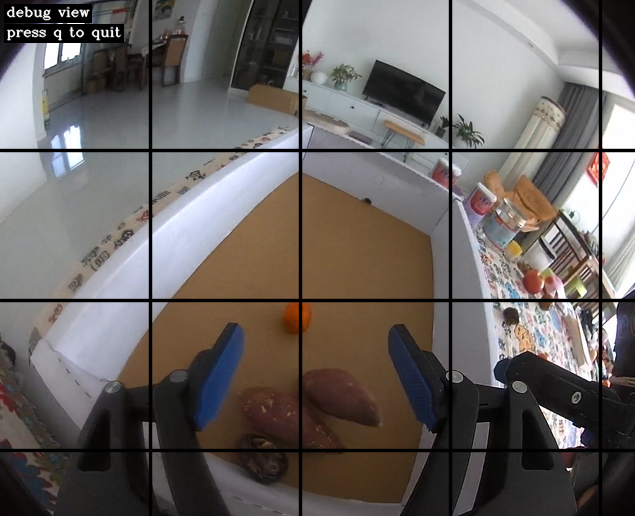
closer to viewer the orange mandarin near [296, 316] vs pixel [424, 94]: the orange mandarin near [296, 316]
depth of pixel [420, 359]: 8.2cm
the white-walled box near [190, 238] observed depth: 21.2cm
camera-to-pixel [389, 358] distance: 24.8cm
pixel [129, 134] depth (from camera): 147.4cm
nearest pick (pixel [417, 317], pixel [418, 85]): pixel [417, 317]
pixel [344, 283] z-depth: 30.0cm
